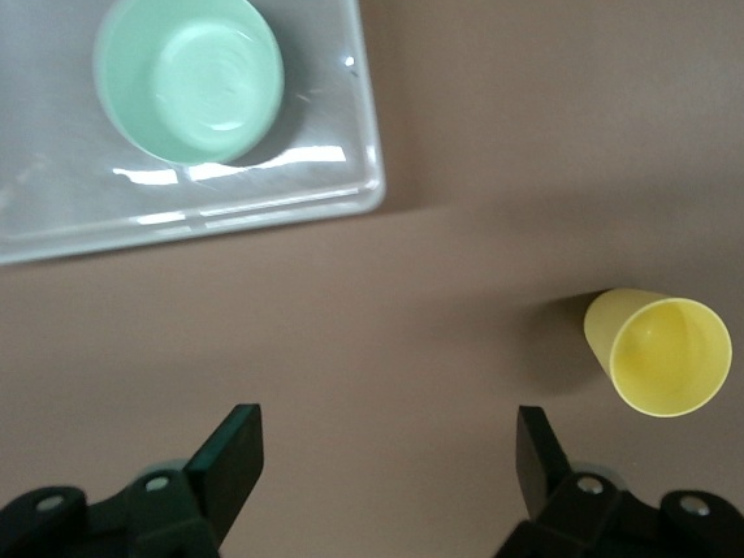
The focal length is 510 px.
Looking through the wrist camera, the vertical separation between the gripper's forward line and the mint-green bowl at x=189, y=64 is 18 cm up.
The axial distance from the jaws to the yellow cup at x=664, y=346 is 20 cm.
The forward offset of the mint-green bowl at x=189, y=64 from the gripper's fingertips along the gripper's axis is 22 cm.
Centering the tool tip on the yellow cup at x=664, y=346 calls for a sideways translation of 19 cm right.
The side offset from the fingertips to the mint-green bowl at x=189, y=64 works out to 16 cm left.
